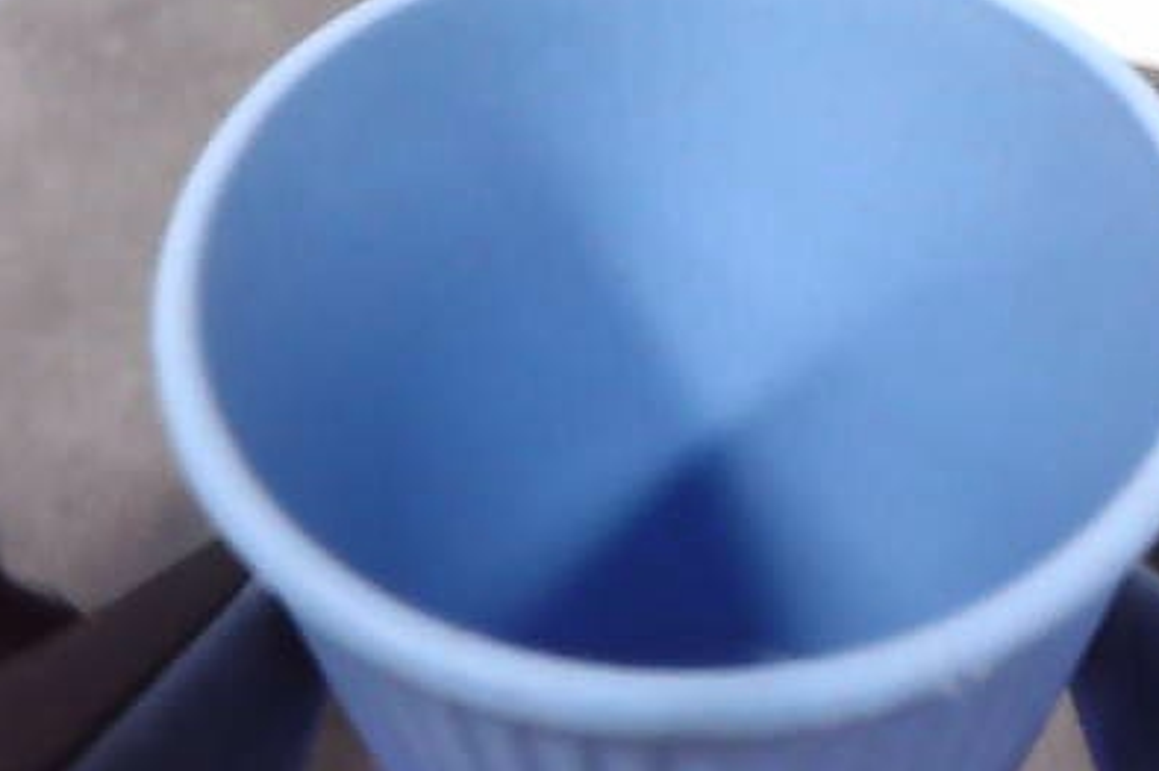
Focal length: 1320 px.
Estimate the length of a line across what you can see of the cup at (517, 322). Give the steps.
Physical span ≈ 6.7 cm
Opposite edges: (214, 135), (1073, 666)
Apparent span = √((1073 − 214)² + (666 − 135)²) = 1010 px
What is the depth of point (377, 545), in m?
0.119
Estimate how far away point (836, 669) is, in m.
0.067
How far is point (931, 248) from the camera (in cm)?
12.4
